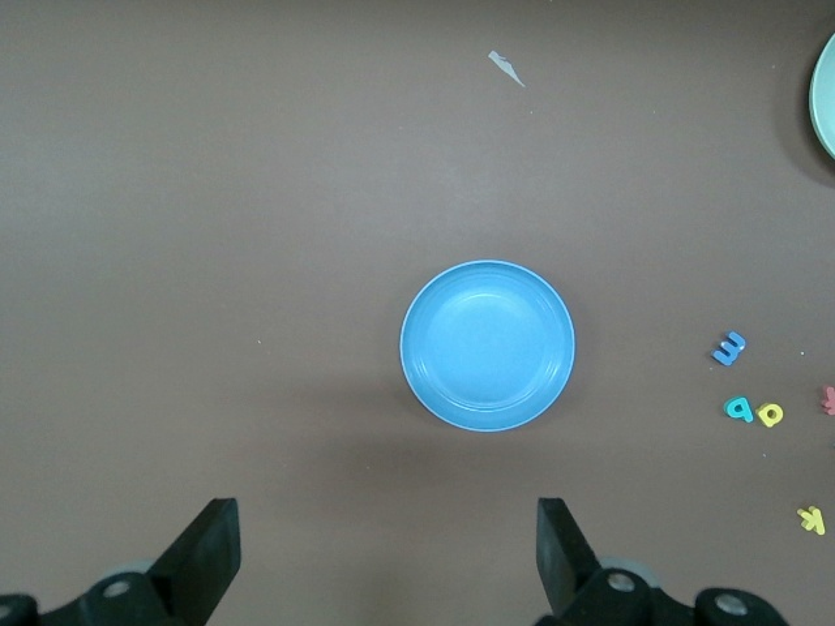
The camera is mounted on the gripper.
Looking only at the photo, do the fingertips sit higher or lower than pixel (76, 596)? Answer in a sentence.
The fingertips are higher in the photo.

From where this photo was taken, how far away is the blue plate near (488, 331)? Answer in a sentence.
The blue plate near (488, 331) sits about 59.0 centimetres away.

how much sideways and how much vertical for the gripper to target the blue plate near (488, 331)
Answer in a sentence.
I'd say 8.8 centimetres right and 0.9 centimetres up.

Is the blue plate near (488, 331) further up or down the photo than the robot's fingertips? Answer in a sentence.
In the photo, the blue plate near (488, 331) appears further up.

